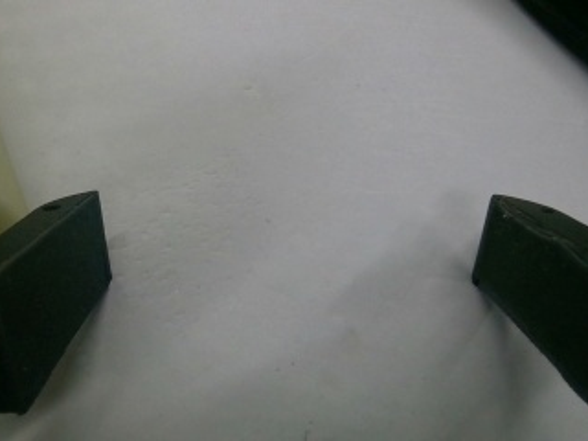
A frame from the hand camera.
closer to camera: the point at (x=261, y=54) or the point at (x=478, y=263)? the point at (x=478, y=263)
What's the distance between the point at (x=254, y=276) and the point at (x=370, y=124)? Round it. 0.06 m
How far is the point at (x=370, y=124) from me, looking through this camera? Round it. 0.12 m
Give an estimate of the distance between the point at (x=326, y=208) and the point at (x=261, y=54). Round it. 0.06 m
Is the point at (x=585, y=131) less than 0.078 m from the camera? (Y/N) N
